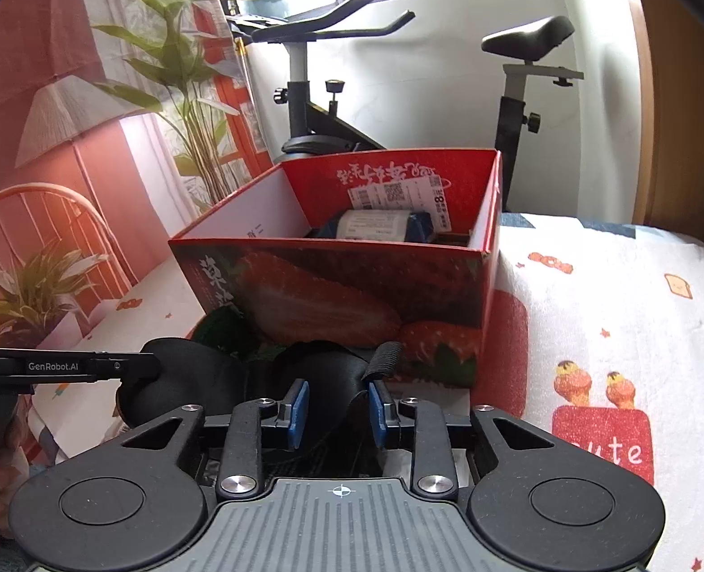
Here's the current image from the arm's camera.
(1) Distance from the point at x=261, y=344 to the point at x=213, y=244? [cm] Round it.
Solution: 12cm
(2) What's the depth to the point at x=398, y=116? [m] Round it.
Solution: 1.07m
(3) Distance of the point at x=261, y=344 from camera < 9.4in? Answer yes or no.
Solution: No
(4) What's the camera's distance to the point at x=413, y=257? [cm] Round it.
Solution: 20cm
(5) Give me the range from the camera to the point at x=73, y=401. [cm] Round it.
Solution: 33cm
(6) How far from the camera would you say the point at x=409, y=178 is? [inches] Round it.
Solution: 16in
